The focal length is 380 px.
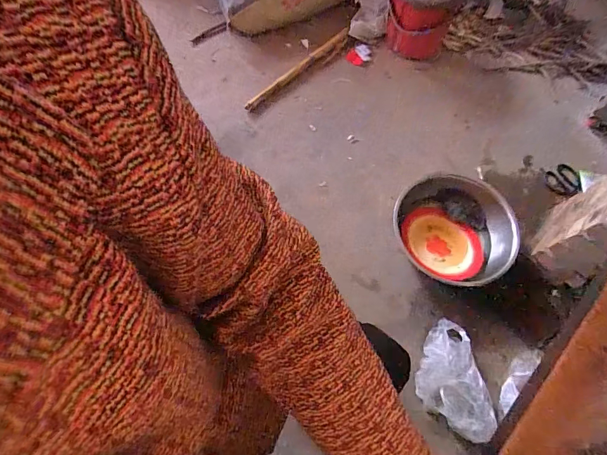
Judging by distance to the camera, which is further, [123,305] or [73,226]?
[123,305]

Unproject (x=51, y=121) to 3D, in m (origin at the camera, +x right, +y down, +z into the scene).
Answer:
(-0.080, -0.034, 0.122)

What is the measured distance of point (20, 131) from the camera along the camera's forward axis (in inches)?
4.65

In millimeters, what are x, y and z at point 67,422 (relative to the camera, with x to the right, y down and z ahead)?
(-89, 74, 144)

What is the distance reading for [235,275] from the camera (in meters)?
0.274

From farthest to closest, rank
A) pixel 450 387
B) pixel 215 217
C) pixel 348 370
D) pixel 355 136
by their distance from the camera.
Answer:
1. pixel 355 136
2. pixel 450 387
3. pixel 348 370
4. pixel 215 217

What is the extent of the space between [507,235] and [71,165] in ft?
3.484

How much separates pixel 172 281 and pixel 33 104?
120 mm

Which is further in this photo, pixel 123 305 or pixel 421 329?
pixel 421 329

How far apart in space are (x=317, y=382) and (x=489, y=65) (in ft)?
4.631

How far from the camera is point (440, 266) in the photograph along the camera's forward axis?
3.346 ft

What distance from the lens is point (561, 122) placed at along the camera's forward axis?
1.216 m

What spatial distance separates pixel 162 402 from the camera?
188 mm

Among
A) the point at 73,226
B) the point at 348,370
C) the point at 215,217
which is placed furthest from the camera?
the point at 348,370

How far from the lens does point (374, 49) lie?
51.72 inches

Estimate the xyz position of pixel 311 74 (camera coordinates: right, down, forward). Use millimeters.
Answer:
(27, -513, 1279)

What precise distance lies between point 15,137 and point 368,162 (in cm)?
110.2

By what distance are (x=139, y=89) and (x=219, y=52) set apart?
120.5 centimetres

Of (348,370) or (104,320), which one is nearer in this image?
(104,320)

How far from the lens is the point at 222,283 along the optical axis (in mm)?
269

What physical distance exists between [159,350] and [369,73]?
129.8 centimetres

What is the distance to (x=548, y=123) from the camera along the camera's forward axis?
1224 mm

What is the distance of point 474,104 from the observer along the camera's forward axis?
1.250m
